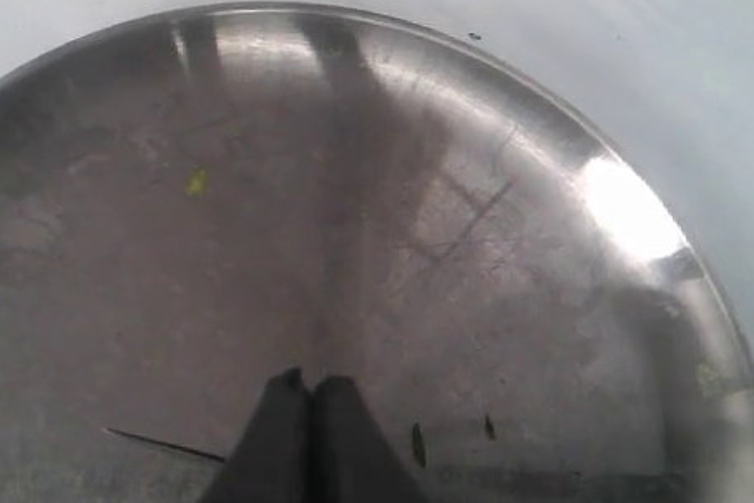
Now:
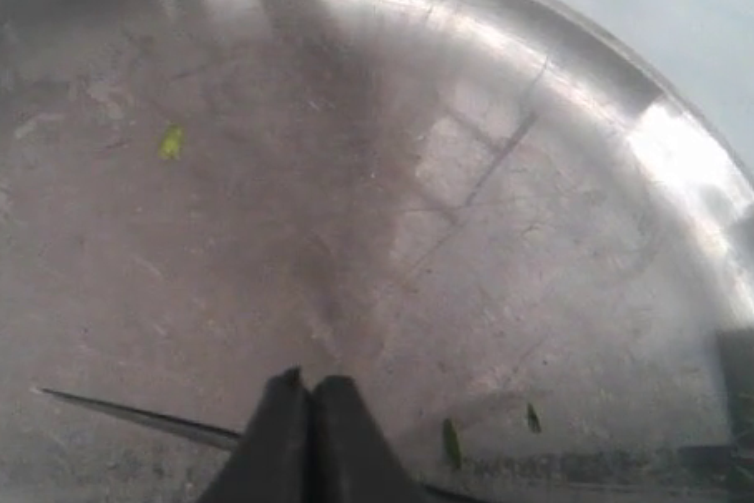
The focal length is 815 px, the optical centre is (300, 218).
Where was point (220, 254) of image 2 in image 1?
[231, 277]
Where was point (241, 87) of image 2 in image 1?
[256, 138]
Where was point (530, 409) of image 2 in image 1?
[487, 420]
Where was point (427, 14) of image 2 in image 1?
[416, 82]
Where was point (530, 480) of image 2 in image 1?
[484, 479]
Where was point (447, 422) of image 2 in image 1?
[416, 427]
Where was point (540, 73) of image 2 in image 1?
[510, 135]
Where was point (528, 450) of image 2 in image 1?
[484, 458]
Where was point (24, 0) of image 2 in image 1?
[82, 62]
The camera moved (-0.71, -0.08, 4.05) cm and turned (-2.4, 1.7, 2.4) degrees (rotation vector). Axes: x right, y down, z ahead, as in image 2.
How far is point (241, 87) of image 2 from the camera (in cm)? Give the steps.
Same point in image 1: (256, 138)
Lens distortion: small
With the camera's turn undone = (256, 138) rotated by (2.4, -1.7, -2.4) degrees = (227, 106)
Shift in y = 106 - 87 = 19 px
Pixels from centre = 106 - 218 = -112 px
Depth = (focal length · move down - pixels from centre · move ahead) / shift = (815 · (-0.08) - (-112) · 4.05) / 19 = (-65.2 - (-453.6)) / 19 = 388.4 / 19 = 20.4 cm
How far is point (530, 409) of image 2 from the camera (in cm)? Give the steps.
Same point in image 1: (487, 420)
Lens distortion: small
With the camera's turn undone = (487, 420) rotated by (2.4, -1.7, -2.4) degrees = (468, 376)
Shift in x = 468 - 530 = -62 px
Pixels from centre = 468 - 300 = 168 px
Depth = (focal length · move right - pixels from centre · move ahead) / shift = (815 · (-0.71) - 168 · 4.05) / (-62) = (-578.65 - 680.4) / (-62) = -1259.05 / (-62) = 20.3 cm
